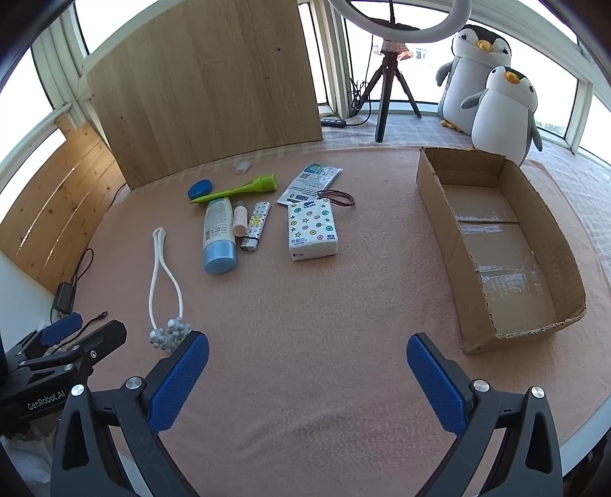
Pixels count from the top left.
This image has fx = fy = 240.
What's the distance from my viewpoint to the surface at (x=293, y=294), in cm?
Around 25.6cm.
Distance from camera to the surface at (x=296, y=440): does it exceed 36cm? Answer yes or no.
no
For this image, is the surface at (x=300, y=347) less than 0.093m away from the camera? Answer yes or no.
no
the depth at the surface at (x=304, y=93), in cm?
The camera is 35.9cm from the surface at (x=304, y=93).
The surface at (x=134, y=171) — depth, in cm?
Maybe 47.9cm.
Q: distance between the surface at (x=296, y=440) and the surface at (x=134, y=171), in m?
Best guess: 0.692m.
